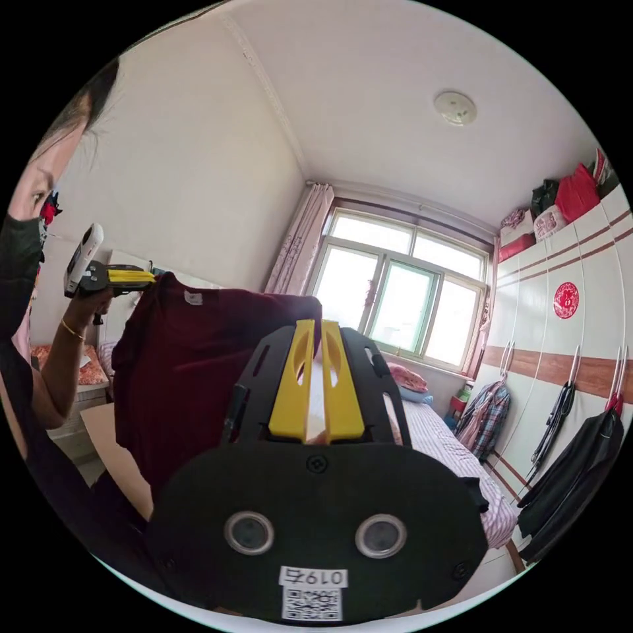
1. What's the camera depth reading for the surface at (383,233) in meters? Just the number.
2.88
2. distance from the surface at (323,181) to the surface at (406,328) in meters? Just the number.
2.93
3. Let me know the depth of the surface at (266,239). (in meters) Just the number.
2.46
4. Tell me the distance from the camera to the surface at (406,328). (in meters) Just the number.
2.73
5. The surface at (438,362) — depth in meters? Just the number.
2.57
